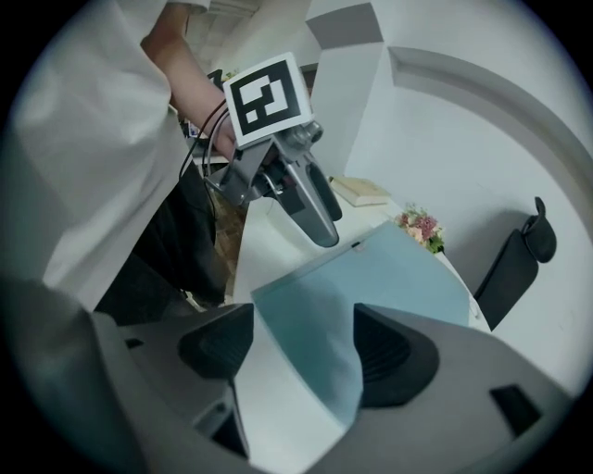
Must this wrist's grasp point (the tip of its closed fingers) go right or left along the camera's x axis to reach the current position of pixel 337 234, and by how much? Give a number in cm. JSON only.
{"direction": "right", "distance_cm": 4.4}

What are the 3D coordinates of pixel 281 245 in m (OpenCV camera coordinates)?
(-0.037, 0.021, 0.250)

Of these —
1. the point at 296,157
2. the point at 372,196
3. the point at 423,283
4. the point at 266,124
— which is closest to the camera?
the point at 266,124

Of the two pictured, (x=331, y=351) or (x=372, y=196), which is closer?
(x=331, y=351)

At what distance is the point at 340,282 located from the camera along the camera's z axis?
5.87 inches

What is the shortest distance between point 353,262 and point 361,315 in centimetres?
10.9

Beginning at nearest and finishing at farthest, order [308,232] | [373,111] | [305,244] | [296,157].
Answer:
[296,157] < [308,232] < [305,244] < [373,111]

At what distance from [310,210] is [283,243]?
5.50 inches

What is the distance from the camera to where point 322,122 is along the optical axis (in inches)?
26.38

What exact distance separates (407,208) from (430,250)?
140mm

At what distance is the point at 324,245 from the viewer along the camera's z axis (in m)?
0.147

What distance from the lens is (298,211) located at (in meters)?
0.133

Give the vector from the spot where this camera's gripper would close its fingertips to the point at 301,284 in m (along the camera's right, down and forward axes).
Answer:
(0.007, 0.000, 0.034)

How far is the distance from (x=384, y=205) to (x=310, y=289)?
1.743 feet

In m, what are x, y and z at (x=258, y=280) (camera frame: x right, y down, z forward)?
(-0.064, 0.069, 0.193)

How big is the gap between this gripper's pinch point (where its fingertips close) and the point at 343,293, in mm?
63

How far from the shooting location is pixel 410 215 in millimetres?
345

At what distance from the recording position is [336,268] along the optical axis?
0.163m

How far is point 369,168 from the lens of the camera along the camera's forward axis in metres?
0.756

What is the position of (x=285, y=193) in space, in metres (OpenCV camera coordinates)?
(-0.015, -0.038, 0.126)

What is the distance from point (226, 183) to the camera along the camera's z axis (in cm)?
16.0

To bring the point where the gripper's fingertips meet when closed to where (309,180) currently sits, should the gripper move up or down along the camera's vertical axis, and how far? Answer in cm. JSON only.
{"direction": "up", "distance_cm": 10.6}

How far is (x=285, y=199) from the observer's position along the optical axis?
0.130m

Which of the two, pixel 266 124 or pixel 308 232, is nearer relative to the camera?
pixel 266 124

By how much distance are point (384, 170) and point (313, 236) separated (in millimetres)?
806

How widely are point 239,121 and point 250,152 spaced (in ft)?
0.093
